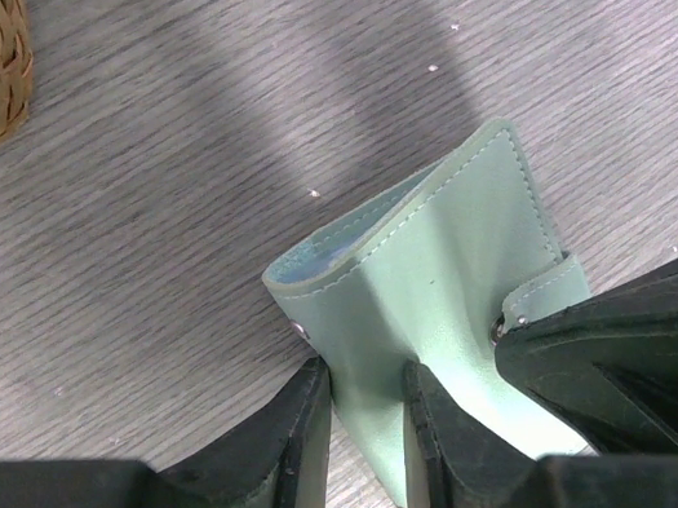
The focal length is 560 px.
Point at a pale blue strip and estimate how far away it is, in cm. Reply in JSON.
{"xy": [324, 260], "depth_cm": 14.1}
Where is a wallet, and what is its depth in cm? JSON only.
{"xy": [434, 252], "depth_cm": 13.6}
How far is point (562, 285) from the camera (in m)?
0.155
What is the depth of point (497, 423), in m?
0.161
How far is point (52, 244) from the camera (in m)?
0.123
